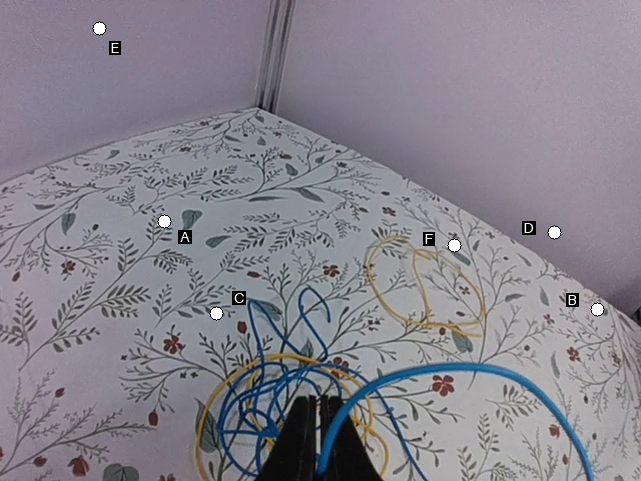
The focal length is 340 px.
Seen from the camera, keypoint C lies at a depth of 22.2 centimeters.
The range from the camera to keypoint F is 34.8 centimeters.
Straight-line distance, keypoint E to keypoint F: 48.6 centimeters.
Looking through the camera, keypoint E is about 30.0 centimeters away.
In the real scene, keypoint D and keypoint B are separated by 13.3 centimeters, point to point.
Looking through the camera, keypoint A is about 28.2 centimeters away.
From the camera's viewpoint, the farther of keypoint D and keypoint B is keypoint D.
